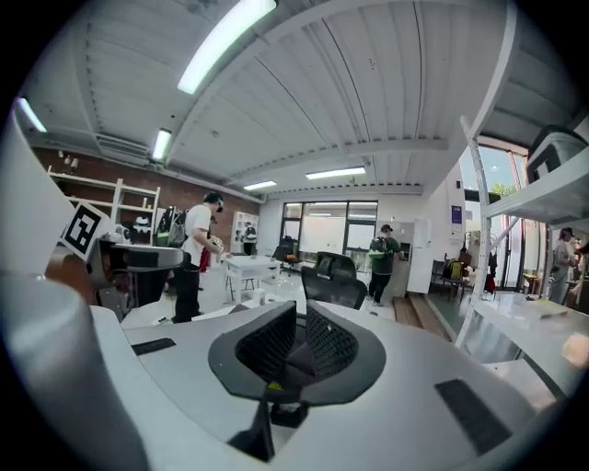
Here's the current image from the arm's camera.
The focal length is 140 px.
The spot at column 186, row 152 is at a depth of 2604 millimetres.
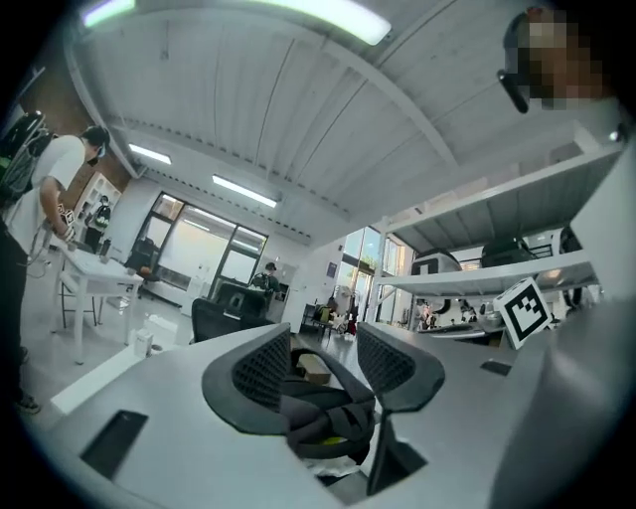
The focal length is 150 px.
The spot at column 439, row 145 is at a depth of 1030 millimetres.
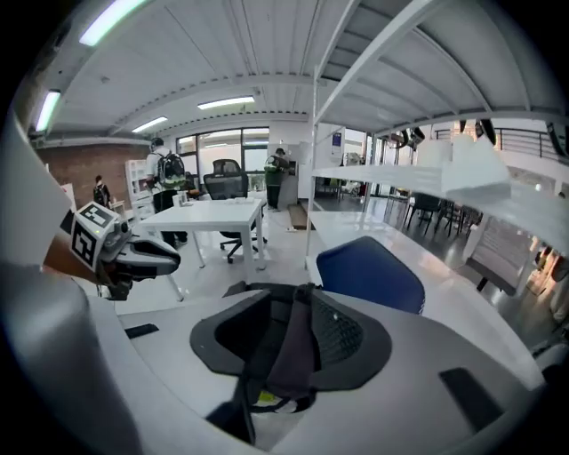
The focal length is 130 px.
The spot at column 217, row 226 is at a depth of 673 millimetres.
